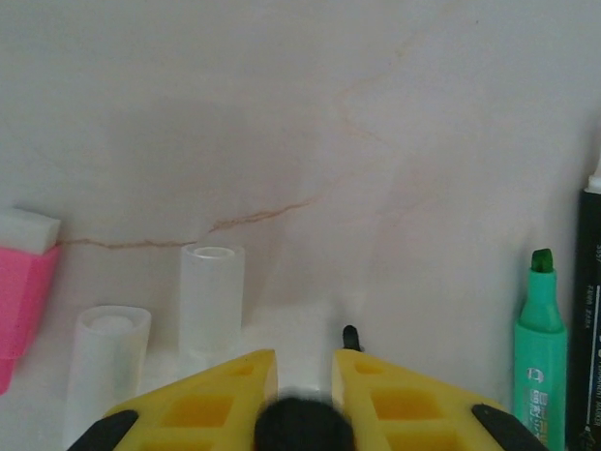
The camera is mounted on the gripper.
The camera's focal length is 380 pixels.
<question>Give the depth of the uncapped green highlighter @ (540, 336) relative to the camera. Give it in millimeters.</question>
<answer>about 123 mm</answer>
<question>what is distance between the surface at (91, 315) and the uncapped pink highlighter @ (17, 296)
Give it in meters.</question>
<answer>about 0.016 m</answer>
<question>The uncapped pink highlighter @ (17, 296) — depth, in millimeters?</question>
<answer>about 79 mm</answer>
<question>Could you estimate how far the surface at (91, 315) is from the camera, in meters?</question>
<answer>about 0.090 m</answer>
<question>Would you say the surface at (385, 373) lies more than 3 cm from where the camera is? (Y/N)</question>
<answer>Y</answer>
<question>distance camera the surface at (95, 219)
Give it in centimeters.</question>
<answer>about 8.9 cm</answer>
